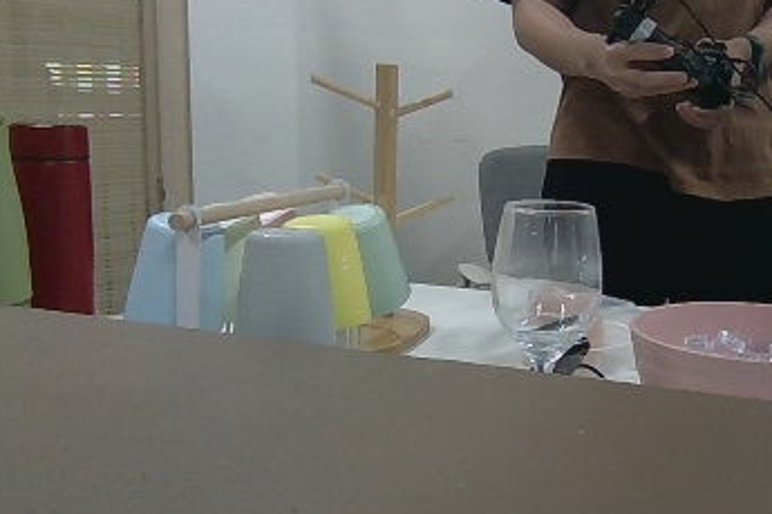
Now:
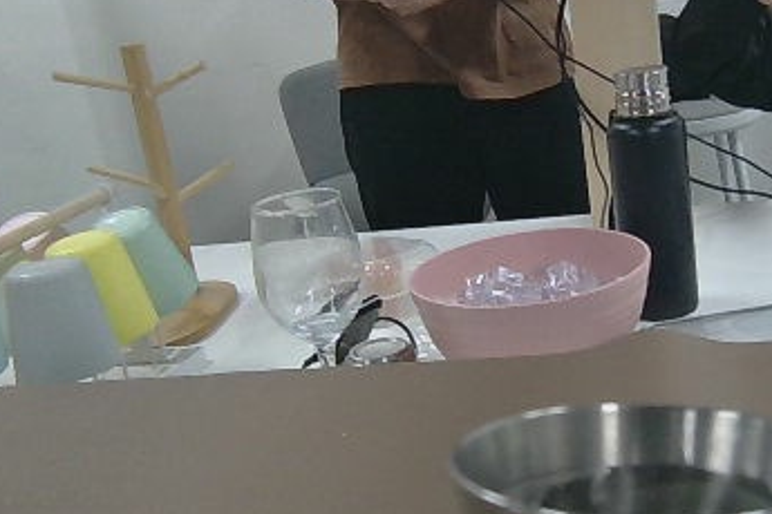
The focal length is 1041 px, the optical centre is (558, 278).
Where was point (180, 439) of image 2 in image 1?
[408, 406]
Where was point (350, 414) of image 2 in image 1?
[586, 416]
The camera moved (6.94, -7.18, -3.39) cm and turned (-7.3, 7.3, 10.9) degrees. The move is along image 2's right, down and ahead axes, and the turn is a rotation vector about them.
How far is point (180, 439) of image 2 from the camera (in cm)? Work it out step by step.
Same point in image 1: (408, 406)
Lens distortion: small
Corrected for the turn = (408, 406) rotated by (7.3, -7.3, -10.9) degrees = (287, 314)
Shift in y = 314 - 439 = -125 px
Pixels from centre = 314 - 278 = 36 px
Depth = (focal length × move down - pixels from centre × move ahead) / shift = (1041 × (-7.18) - 36 × (-3.39)) / (-125) = (-7474.38 - (-122.04)) / (-125) = -7352.34 / (-125) = 58.8 cm
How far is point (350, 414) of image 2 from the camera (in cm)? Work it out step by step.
Same point in image 1: (586, 416)
Lens distortion: small
Corrected for the turn = (586, 416) rotated by (7.3, -7.3, -10.9) degrees = (467, 288)
Shift in y = 288 - 414 = -126 px
Pixels from centre = 288 - 278 = 10 px
Depth = (focal length × move down - pixels from centre × move ahead) / shift = (1041 × (-7.18) - 10 × (-3.39)) / (-126) = (-7474.38 - (-33.9)) / (-126) = -7440.48 / (-126) = 59.1 cm
